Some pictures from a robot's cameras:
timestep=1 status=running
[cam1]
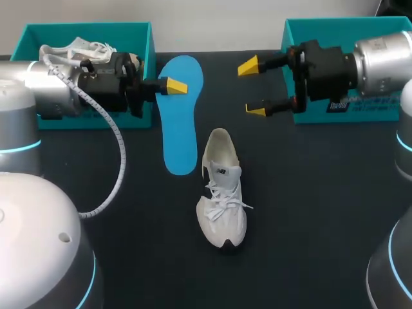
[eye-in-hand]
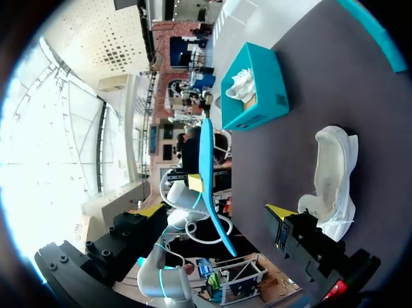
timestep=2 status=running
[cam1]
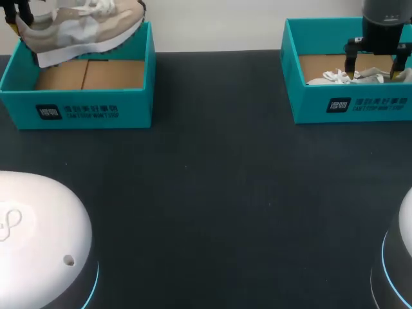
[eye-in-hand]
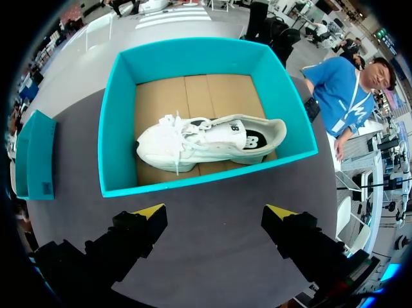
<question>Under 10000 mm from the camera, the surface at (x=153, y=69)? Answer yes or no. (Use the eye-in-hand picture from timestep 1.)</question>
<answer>Yes</answer>
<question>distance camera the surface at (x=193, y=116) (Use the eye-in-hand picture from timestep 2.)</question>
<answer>The depth is 317 mm.</answer>
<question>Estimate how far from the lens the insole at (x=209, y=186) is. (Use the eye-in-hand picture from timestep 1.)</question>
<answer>Approximately 184 mm.</answer>
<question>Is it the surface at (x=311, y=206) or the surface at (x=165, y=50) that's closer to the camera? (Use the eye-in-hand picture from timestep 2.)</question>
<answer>The surface at (x=165, y=50) is closer.</answer>
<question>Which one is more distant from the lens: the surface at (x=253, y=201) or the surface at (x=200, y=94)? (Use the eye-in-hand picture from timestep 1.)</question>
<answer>The surface at (x=200, y=94), it's more distant.</answer>
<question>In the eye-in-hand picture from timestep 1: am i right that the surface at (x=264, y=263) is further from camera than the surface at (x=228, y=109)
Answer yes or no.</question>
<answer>Yes</answer>
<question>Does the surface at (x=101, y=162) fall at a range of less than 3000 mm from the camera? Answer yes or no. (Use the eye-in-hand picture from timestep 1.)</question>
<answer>No</answer>
